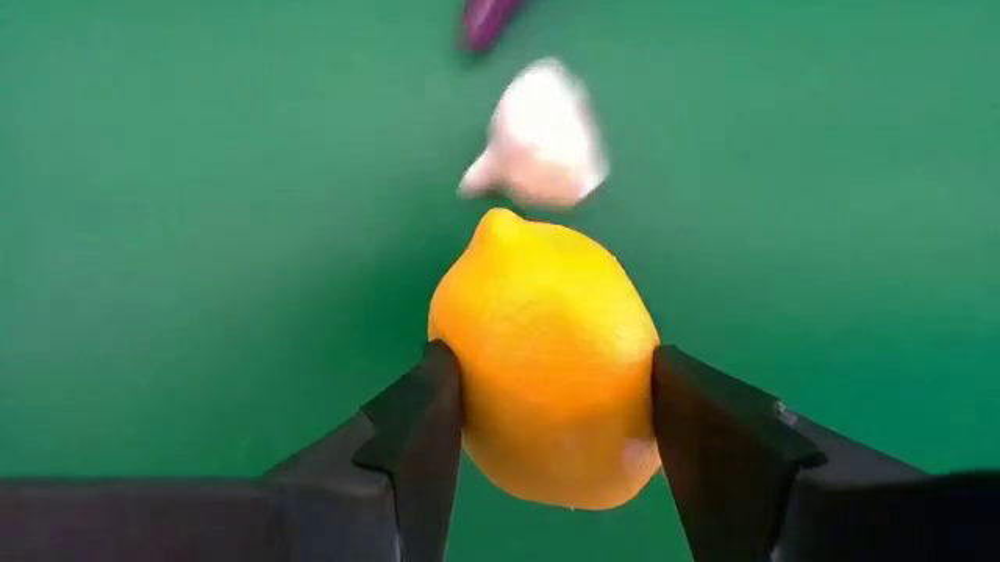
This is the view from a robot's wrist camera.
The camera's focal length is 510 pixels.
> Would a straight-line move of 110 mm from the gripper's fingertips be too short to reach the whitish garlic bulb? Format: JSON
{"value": false}
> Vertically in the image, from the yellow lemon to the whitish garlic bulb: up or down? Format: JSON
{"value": "up"}
